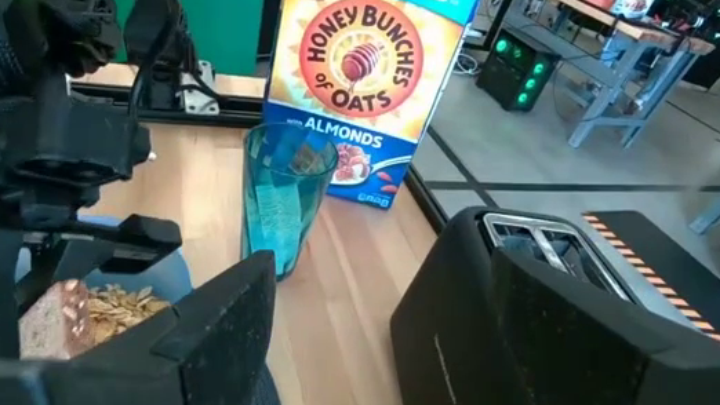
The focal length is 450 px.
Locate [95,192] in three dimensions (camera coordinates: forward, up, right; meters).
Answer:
(0.251, 0.006, -0.154)

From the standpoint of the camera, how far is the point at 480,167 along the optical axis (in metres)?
2.60

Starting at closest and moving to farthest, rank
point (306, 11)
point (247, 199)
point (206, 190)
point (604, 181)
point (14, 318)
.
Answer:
point (14, 318)
point (247, 199)
point (306, 11)
point (206, 190)
point (604, 181)

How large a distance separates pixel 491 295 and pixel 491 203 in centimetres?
209.8

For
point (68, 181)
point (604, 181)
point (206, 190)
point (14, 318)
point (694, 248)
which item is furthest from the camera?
point (604, 181)

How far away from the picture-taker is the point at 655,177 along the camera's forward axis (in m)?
3.19

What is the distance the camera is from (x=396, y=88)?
1.750ft

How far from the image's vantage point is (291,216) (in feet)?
1.38

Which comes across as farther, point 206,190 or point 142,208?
point 206,190

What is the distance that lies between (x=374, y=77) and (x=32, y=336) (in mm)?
422

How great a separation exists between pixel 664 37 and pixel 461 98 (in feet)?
4.17

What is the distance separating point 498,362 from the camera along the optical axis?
0.29 meters

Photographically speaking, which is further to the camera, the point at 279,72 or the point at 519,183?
the point at 519,183

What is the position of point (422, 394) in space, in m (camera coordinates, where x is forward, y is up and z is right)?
(0.371, -0.158, 0.051)

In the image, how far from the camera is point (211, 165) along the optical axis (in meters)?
0.61

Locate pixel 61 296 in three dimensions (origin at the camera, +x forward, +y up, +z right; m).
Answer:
(0.211, -0.047, -0.147)

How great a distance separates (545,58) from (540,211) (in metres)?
1.35

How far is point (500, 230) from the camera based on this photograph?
370 millimetres

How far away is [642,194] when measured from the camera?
2.90 meters

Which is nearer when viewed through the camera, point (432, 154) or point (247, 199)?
point (247, 199)

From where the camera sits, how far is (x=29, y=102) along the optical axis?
0.717ft

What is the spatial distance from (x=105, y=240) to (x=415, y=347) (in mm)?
265

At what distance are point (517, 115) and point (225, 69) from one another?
2.32m
